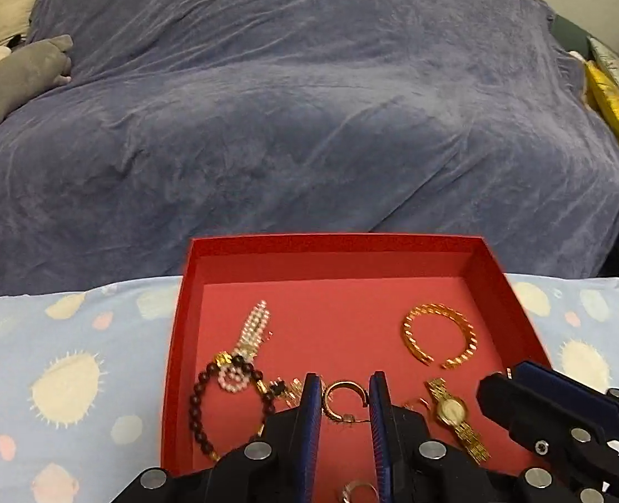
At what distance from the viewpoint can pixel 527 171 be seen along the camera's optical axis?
69.6 centimetres

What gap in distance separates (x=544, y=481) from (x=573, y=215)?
3.213 ft

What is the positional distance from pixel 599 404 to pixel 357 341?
7.09 inches

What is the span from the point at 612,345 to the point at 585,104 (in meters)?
1.19

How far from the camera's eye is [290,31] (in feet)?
2.73

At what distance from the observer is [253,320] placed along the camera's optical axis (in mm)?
235

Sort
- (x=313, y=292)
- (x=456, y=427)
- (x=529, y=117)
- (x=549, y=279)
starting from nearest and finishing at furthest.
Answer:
(x=456, y=427)
(x=313, y=292)
(x=549, y=279)
(x=529, y=117)

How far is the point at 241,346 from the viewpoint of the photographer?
0.742ft

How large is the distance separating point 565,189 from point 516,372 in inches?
34.09

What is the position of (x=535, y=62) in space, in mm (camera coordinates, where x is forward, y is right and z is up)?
(926, 783, 739)

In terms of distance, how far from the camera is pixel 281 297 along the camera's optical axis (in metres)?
0.27

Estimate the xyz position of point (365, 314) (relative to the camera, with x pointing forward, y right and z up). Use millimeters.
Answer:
(266, 44, -50)

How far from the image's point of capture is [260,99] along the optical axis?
0.63 meters

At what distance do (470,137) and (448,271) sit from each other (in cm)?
51.9

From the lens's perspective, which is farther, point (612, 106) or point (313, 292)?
point (612, 106)

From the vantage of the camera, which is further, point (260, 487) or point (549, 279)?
point (549, 279)

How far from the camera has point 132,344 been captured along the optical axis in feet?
0.76

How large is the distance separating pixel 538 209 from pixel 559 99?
0.53 meters

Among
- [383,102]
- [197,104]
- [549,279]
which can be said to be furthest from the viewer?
[383,102]

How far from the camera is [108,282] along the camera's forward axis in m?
0.72

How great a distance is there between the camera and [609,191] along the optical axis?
734mm

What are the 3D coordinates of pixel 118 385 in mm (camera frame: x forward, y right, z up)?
(206, -140, -89)
